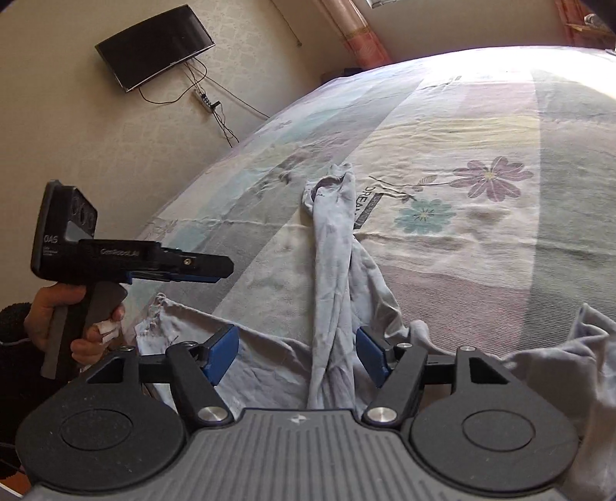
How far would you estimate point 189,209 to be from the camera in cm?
84.1

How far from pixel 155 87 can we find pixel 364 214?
1.803m

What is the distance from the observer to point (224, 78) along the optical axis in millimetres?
1709

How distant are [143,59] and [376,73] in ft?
4.465

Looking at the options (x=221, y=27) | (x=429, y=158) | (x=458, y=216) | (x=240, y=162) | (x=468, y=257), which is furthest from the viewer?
(x=221, y=27)

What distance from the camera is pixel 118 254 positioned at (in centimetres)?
18.4

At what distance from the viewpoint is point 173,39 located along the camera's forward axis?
4.234ft

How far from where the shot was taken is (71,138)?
1149 millimetres

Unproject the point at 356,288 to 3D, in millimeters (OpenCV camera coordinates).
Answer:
(58, 24, 280)

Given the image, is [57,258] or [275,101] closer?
[57,258]

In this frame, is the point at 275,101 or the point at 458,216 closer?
the point at 458,216

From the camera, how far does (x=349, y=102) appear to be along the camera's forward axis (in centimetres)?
83.3

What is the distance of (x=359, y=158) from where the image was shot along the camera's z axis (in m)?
0.482

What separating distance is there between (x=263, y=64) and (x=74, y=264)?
7.682 ft

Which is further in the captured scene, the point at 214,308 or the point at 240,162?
the point at 240,162

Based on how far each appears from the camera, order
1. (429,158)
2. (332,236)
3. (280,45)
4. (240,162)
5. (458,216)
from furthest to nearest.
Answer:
(280,45) → (240,162) → (429,158) → (332,236) → (458,216)

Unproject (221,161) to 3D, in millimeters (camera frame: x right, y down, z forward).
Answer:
(-315, -429, 1110)

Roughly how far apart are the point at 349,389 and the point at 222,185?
0.747 meters

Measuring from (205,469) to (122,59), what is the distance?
1.945 meters

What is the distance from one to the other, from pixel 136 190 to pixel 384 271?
1.683m

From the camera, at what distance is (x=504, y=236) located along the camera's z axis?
22.2 cm

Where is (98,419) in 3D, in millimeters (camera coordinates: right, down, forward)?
(-45, 35, 46)

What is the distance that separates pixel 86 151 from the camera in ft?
4.049
